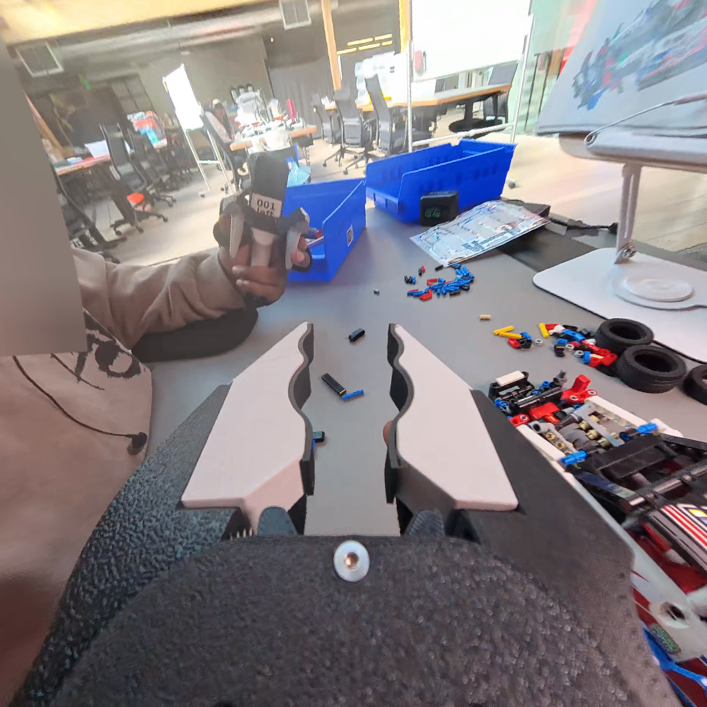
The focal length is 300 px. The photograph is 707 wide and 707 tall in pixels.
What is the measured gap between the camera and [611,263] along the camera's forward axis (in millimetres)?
423

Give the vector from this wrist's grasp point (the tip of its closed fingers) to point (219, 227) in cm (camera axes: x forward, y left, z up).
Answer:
(20.5, 16.2, 13.8)

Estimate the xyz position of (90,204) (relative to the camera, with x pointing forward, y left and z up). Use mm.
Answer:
(4024, 3574, 2016)

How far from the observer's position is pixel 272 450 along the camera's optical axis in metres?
0.073

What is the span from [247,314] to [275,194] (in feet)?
0.580

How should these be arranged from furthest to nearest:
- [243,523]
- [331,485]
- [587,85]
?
[587,85]
[331,485]
[243,523]

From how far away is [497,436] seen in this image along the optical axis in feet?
0.253

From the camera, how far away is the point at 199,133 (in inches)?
168.12

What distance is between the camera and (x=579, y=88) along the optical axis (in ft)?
1.127

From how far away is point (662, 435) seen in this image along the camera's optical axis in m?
0.190

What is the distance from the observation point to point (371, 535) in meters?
0.220

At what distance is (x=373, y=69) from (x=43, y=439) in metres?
6.105

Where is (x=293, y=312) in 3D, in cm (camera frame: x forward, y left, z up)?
(47.4, 9.6, 6.6)

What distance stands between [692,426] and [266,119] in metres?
4.901

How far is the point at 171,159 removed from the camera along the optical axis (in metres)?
4.874

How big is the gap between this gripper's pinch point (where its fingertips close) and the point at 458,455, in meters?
0.093

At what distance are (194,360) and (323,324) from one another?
0.189 metres

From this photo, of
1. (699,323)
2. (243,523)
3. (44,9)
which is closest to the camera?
(243,523)

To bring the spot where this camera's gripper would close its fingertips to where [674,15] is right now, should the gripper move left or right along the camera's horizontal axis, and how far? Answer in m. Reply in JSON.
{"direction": "right", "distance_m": 0.290}

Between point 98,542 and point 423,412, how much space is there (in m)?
0.076

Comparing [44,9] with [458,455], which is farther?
[44,9]

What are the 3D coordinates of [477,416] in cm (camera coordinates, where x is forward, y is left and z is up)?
(8.3, -3.5, -1.8)

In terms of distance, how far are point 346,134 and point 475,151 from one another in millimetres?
4470

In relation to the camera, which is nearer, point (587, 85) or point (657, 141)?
point (657, 141)

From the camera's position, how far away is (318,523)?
0.231 metres

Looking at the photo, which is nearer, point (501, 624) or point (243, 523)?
point (501, 624)

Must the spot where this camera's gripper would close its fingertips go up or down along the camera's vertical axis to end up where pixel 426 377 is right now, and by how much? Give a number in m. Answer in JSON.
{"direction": "down", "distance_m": 0.022}
